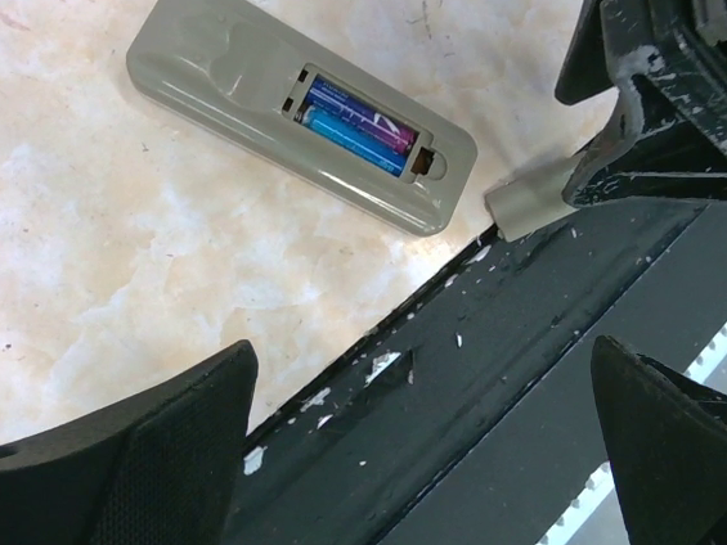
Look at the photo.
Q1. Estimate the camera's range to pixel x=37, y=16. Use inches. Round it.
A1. It's about 8 inches away.

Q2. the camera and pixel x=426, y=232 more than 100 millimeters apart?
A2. yes

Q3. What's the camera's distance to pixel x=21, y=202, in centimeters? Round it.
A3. Pixel x=21, y=202 sits about 21 centimeters away.

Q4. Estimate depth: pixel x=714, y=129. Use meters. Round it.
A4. I'd estimate 0.14 meters.

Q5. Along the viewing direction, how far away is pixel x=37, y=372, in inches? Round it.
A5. Roughly 8 inches from the viewpoint.

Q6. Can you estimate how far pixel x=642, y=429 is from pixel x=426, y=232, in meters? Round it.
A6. About 0.13 meters apart.

